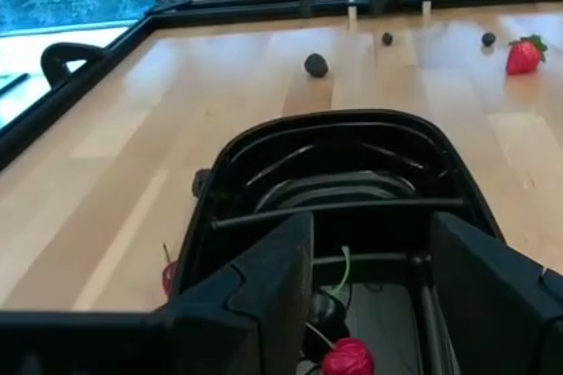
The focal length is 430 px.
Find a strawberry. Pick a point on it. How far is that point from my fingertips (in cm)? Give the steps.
Where the fingertips would meet: pixel (375, 231), depth ≈ 11.0 cm
Strawberry: pixel (527, 49), depth ≈ 43.0 cm
Ahead = object depth - fingertip depth = 43.0 - 11.0 = 32.0 cm
Right of the fingertips ≈ 18.3 cm
Down from the fingertips ≈ -12.6 cm
Total distance = sqrt(ahead^2 + right^2 + down^2) = sqrt(32.0^2 + 18.3^2 + (-12.6)^2) = 39.0 cm
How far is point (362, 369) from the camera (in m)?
0.18
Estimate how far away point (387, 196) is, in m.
0.30
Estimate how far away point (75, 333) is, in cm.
3.5
